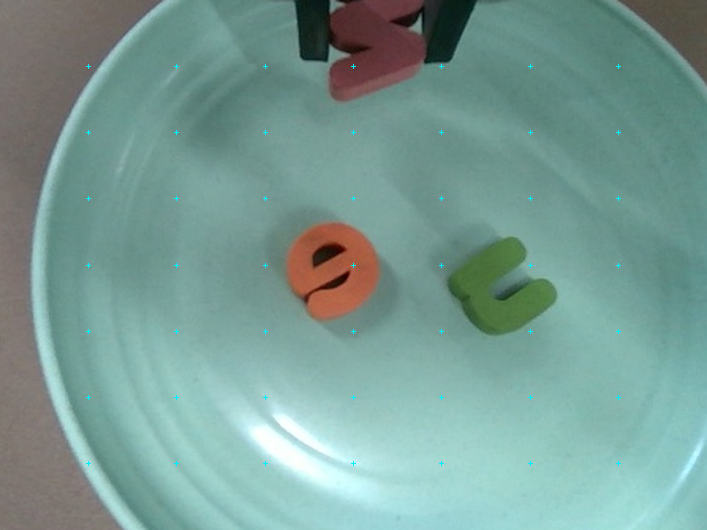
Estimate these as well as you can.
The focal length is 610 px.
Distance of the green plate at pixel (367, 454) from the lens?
0.165 m
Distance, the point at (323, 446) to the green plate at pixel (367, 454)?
0.012 m
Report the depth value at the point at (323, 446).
0.164 m
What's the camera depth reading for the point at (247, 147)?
0.182 m
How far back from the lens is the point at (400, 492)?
0.163 m
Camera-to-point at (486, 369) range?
0.175 m
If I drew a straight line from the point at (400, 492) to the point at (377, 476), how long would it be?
0.007 m
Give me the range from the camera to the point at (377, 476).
0.164 m
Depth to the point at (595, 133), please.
0.196 m
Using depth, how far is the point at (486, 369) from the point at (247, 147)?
0.095 m
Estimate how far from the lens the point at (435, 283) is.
0.180 m
